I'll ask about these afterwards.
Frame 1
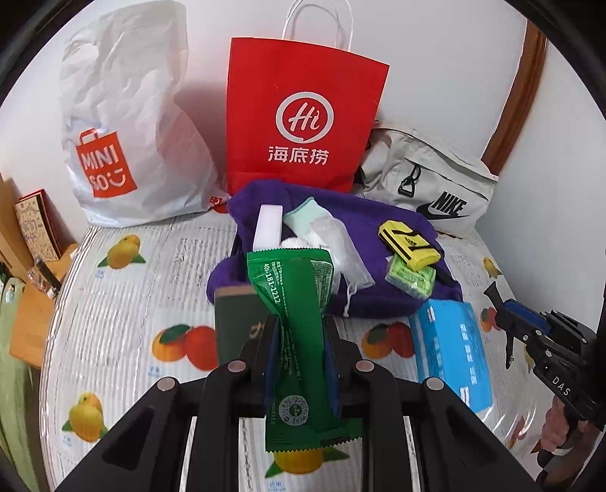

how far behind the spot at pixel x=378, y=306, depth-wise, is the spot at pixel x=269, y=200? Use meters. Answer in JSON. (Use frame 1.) {"result_m": 0.093}
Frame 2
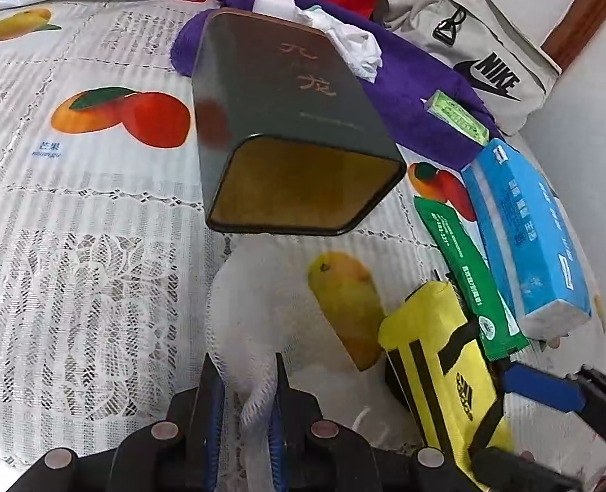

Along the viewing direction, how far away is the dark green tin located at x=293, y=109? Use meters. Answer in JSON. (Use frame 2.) {"result_m": 0.126}
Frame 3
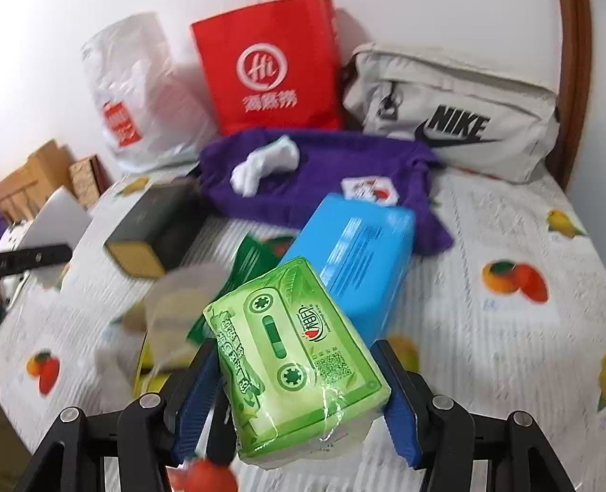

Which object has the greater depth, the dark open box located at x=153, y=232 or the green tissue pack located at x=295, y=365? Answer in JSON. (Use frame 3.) {"result": "dark open box"}
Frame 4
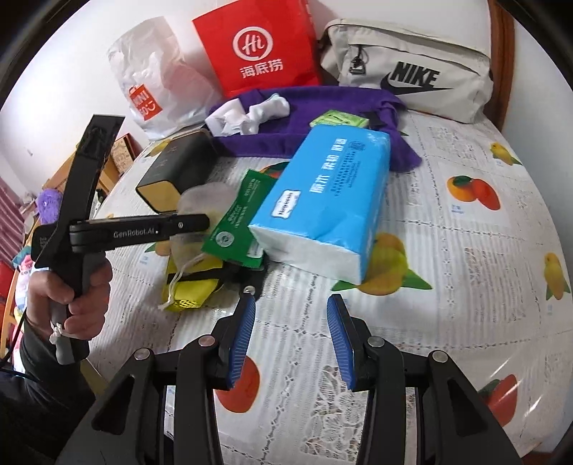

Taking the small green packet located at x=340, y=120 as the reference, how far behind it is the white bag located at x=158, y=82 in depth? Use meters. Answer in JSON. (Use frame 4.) {"result_m": 0.043}
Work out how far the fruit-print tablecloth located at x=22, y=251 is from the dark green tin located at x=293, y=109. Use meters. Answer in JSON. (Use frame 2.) {"result_m": 0.126}
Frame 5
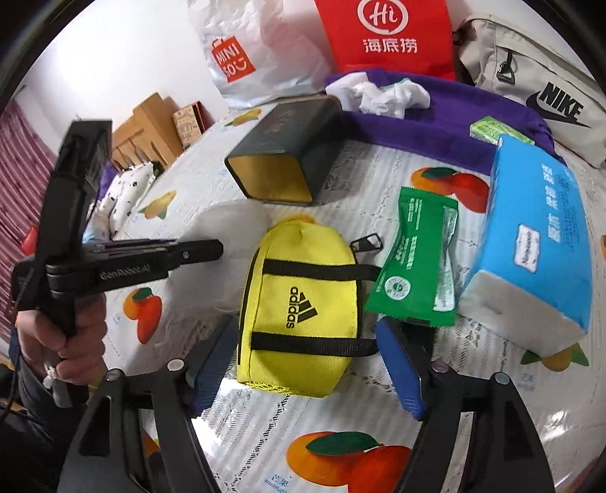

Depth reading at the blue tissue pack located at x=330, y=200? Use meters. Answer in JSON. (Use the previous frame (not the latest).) {"result_m": 0.158}
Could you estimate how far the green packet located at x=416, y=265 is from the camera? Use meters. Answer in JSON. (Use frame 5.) {"result_m": 0.143}
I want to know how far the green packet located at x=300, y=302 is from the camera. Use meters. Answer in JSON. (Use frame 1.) {"result_m": 0.120}
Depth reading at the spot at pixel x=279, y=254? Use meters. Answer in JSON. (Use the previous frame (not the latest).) {"result_m": 0.187}
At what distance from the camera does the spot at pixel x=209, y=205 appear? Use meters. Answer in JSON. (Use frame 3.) {"result_m": 0.364}
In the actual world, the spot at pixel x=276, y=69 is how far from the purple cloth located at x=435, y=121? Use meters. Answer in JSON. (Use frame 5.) {"result_m": 0.289}
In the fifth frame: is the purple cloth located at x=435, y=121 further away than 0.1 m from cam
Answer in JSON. {"result": true}
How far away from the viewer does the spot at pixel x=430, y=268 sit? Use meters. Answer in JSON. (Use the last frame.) {"result_m": 0.138}
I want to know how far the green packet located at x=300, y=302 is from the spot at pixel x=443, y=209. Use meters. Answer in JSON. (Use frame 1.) {"result_m": 0.416}
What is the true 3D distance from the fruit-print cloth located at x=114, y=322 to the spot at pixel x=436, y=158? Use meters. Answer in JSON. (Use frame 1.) {"result_m": 0.561}
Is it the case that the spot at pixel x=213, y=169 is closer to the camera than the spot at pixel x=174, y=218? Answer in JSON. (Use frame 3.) {"result": false}
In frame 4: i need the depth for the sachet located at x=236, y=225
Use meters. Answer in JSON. {"result_m": 0.203}
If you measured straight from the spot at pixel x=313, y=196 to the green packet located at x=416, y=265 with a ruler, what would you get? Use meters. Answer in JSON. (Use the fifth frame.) {"result_m": 0.108}
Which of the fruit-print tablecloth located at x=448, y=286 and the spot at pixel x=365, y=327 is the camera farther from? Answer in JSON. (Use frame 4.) {"result": "fruit-print tablecloth located at x=448, y=286"}
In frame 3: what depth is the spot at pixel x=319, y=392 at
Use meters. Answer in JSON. {"result_m": 0.085}
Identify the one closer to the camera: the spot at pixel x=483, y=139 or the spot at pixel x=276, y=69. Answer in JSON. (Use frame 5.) {"result": "spot at pixel x=483, y=139"}
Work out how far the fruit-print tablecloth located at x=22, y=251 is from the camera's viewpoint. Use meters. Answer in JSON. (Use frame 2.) {"result_m": 0.110}
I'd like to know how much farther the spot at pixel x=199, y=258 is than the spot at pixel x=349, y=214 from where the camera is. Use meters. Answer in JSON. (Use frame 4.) {"result_m": 0.039}
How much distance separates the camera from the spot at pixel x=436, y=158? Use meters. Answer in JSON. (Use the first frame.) {"result_m": 0.340}
